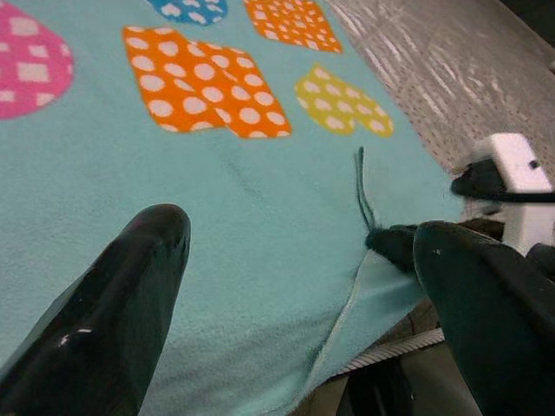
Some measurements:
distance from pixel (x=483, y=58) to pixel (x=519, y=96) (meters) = 0.13
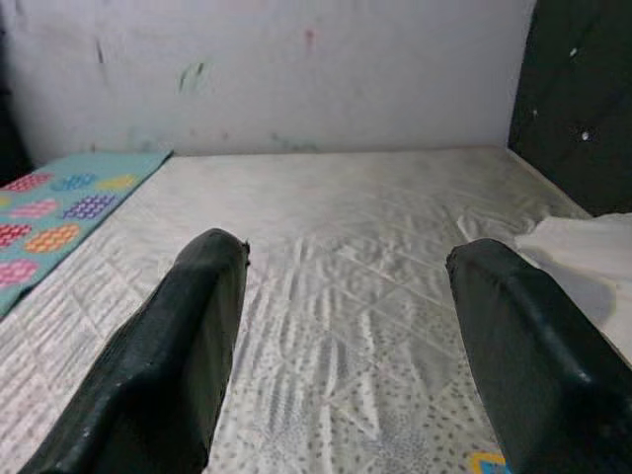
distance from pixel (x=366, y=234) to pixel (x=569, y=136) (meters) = 0.60
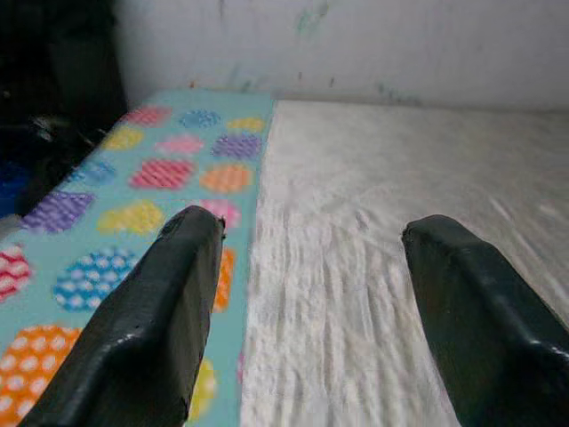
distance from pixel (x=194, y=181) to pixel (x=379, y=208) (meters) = 0.42
